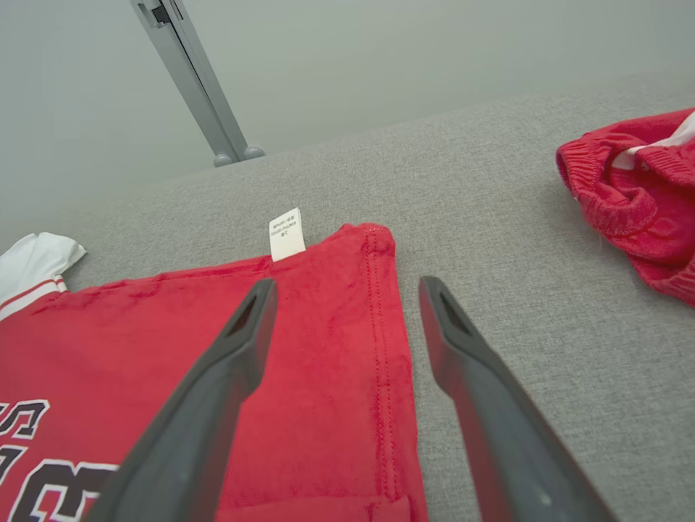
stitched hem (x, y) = <378, 319>
